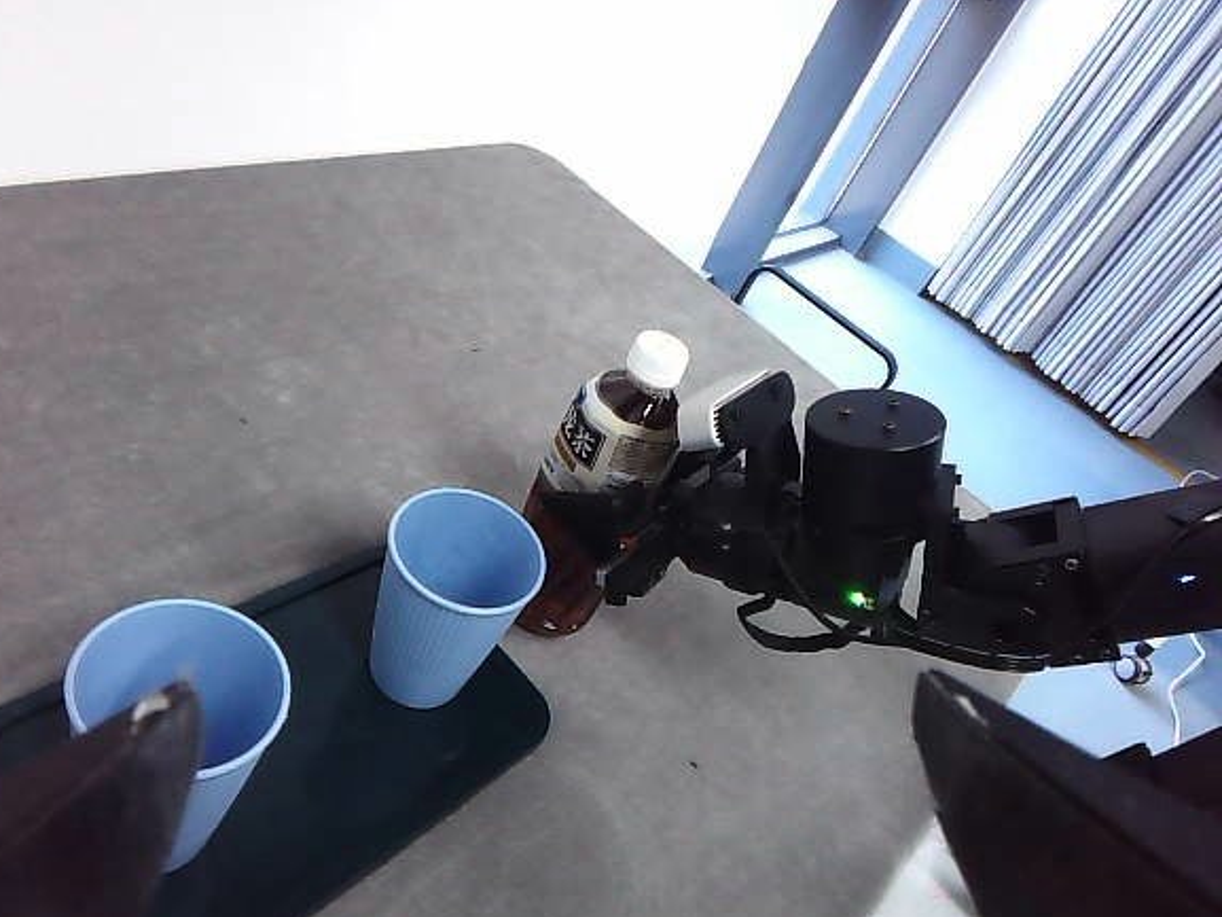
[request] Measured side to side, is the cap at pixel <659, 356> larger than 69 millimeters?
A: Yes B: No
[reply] B: No
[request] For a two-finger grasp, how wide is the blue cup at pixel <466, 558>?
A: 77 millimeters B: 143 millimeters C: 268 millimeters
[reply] A: 77 millimeters
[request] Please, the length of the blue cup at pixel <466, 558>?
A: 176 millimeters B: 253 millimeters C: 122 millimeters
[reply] C: 122 millimeters
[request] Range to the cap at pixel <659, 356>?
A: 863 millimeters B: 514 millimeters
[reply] B: 514 millimeters
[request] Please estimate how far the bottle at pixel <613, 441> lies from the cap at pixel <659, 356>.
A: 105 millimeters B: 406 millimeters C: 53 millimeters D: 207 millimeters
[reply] C: 53 millimeters
